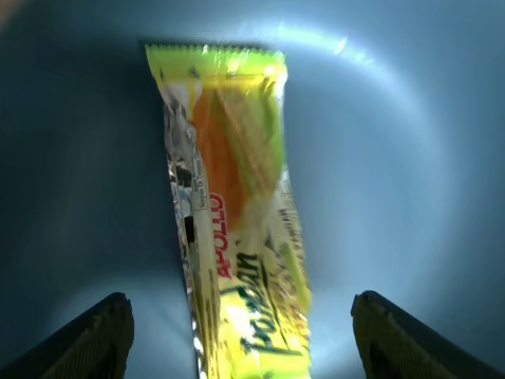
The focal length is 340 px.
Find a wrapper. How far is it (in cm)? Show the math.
Location: (220, 83)
Edge pixels: (176, 217), (294, 204)
Span in the image = √((294 - 176)² + (217 - 204)²) = 119 px
Physical span ≈ 4.2 cm
Depth = focal length × physical span / span in the image = 340 × 4.2 / 119 = 12.0 cm
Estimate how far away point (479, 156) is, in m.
0.133
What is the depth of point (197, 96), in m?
0.117
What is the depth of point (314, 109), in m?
0.146
